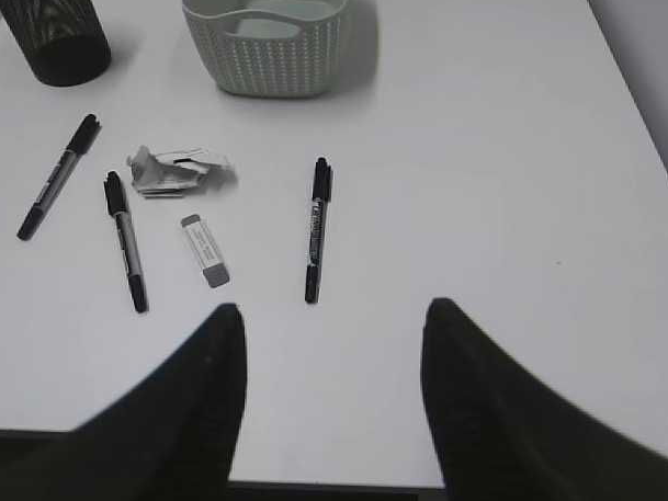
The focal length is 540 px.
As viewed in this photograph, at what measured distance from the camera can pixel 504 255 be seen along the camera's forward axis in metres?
0.403

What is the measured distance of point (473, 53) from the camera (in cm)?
55.2

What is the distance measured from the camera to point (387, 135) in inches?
19.02

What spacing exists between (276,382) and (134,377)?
0.092 m

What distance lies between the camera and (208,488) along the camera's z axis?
93 mm

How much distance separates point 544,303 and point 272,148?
0.845ft

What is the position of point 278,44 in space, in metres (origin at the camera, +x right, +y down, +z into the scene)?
(-0.047, -0.175, 0.452)

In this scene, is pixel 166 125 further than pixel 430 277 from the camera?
Yes

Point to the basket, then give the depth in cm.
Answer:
(268, 48), 45.6 cm

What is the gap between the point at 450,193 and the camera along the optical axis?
1.444 feet

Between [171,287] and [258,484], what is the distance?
5.91 inches

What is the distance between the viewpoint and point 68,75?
52.4 cm

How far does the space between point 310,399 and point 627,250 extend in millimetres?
260

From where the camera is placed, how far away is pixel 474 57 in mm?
549

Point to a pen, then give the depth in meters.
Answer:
(317, 228), 0.411 meters

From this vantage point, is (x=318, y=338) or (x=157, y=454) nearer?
(x=157, y=454)

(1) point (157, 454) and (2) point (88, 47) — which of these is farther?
(2) point (88, 47)

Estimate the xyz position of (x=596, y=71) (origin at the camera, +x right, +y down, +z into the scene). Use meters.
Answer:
(0.261, -0.178, 0.531)

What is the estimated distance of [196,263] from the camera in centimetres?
40.4
